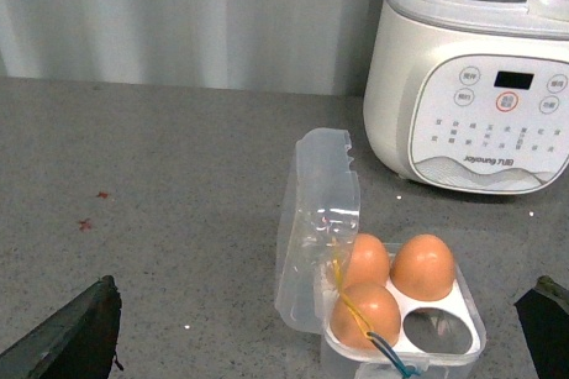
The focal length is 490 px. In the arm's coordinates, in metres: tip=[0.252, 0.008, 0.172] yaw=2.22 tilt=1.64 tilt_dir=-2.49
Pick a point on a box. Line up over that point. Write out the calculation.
Box: pixel (425, 362)
Where the gripper would land: below the image
Offset right in the image ≈ 0.080 m
Offset up in the image ≈ 0.125 m
Image right, in the arm's axes = (cos(yaw), sin(yaw)) = (cos(2.22), sin(2.22)) = (-0.605, 0.797)
Image up, in the arm's axes = (-sin(yaw), cos(yaw)) = (-0.797, -0.605)
Move = offset right * image right + offset up * image up = 0.080 * (-0.605, 0.797) + 0.125 * (-0.797, -0.605) = (-0.148, -0.012) m
Target = tip + move = (0.252, 0.008) + (-0.148, -0.012) = (0.104, -0.004) m
Length of the move = sqrt((-0.148)^2 + (-0.012)^2) = 0.148 m
Lined up already (within 0.02 m)? 0.148 >= 0.02, so no
